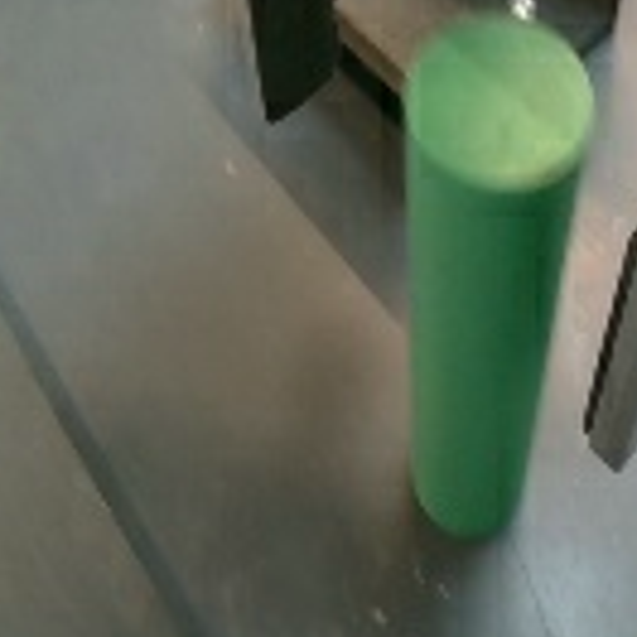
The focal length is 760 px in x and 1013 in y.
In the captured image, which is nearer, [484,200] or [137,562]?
[484,200]

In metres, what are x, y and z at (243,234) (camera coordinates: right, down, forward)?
(-0.024, -0.021, 0.255)

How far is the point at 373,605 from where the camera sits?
0.191 metres

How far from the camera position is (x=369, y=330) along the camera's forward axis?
0.231 m

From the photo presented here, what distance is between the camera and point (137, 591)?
185 millimetres

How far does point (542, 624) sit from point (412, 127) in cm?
10.8

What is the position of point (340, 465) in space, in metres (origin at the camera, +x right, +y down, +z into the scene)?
(0.007, 0.031, 0.211)

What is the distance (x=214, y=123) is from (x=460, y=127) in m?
0.171

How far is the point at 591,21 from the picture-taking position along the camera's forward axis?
275 mm

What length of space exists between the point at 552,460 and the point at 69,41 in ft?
0.734

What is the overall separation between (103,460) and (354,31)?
0.149 m

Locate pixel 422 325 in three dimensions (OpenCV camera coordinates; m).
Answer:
(0.021, 0.001, 0.152)

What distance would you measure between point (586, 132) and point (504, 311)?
0.029m

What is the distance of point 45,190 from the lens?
0.274 m

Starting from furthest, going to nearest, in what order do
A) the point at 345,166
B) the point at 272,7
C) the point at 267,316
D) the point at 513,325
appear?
the point at 345,166, the point at 267,316, the point at 272,7, the point at 513,325

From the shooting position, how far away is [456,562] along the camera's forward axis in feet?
0.634

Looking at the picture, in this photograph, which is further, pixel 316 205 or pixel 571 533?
pixel 316 205

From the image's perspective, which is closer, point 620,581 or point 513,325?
point 513,325

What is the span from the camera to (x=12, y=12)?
0.324 m

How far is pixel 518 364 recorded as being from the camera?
0.487 feet

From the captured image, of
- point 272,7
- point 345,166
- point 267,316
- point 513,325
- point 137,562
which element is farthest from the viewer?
point 345,166

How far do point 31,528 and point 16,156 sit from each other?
0.135 meters

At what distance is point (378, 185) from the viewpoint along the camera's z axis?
0.258 m
